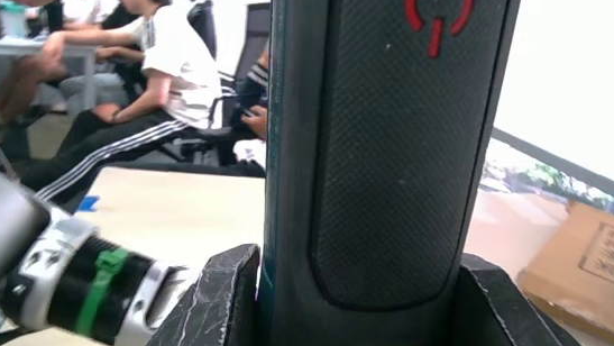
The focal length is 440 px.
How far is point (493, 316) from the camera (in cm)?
6.7
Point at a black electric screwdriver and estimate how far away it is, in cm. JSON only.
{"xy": [391, 52], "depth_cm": 5.7}
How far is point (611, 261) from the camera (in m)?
0.529
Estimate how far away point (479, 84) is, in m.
0.061
